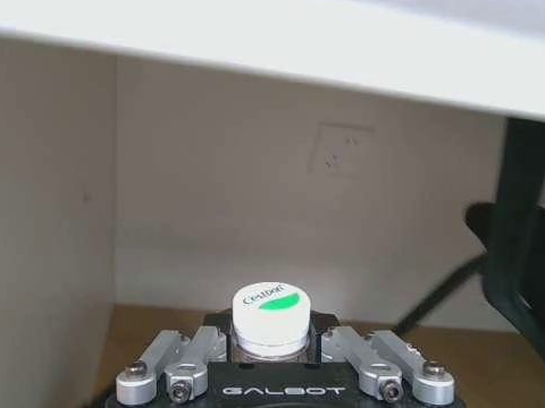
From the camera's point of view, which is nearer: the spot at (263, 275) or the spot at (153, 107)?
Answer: spot at (153, 107)
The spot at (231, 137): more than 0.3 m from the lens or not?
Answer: yes
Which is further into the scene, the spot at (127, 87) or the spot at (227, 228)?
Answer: spot at (227, 228)
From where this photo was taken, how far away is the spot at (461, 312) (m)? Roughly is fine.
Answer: 0.90
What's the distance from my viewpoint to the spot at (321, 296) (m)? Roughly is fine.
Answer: 0.83
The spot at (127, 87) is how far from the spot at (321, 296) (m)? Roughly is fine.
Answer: 0.50
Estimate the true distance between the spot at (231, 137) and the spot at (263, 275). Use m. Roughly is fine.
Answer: 0.27
